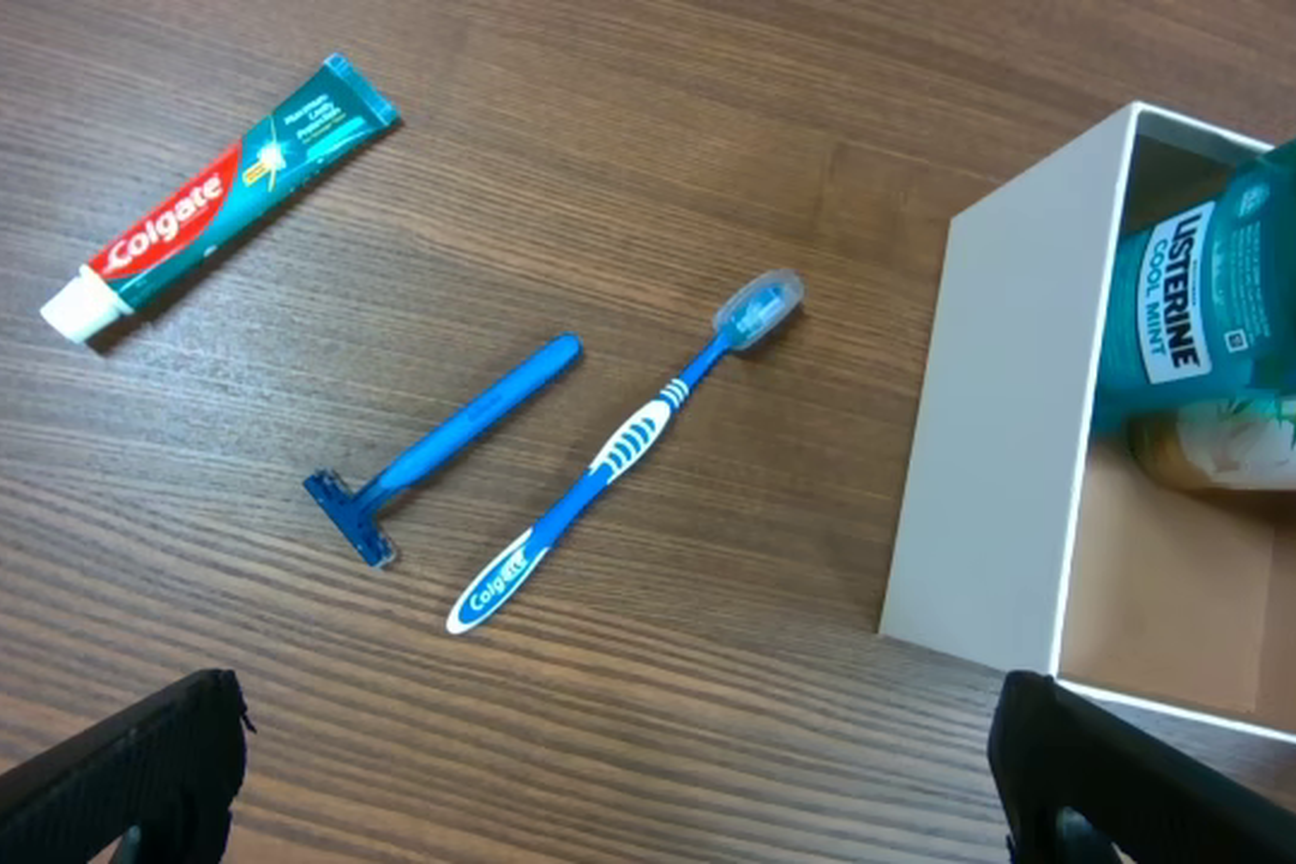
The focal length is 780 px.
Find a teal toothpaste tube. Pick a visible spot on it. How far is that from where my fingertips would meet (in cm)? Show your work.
Where the fingertips would meet: at (614, 710), depth ≈ 9.5 cm
Teal toothpaste tube: at (337, 111), depth ≈ 29.5 cm
Ahead = object depth - fingertip depth = 29.5 - 9.5 = 20.0 cm
Right of the fingertips ≈ -10.8 cm
Down from the fingertips ≈ -15.7 cm
Straight-line distance = sqrt(ahead^2 + right^2 + down^2) = sqrt(20.0^2 + (-10.8)^2 + (-15.7)^2) = 27.6 cm
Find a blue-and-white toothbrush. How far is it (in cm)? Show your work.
Pixel: (769, 298)
Edges: (447, 623), (790, 274)
Span in pixels = sqrt((790 - 447)^2 + (623 - 274)^2) = 489 px
True span ≈ 18.6 cm
Distance from the camera = focal length * true span / span in pixels = 780 * 18.6 / 489 = 29.7 cm
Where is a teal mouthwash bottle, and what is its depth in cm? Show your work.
Pixel: (1249, 301)
Edges: (1243, 166), (1243, 392)
Span in pixels = 392 - 166 = 226 px
True span ≈ 6.3 cm
Distance from the camera = focal length * true span / span in pixels = 780 * 6.3 / 226 = 21.7 cm
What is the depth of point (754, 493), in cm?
31.5
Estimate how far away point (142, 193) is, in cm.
28.9
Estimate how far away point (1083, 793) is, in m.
0.077
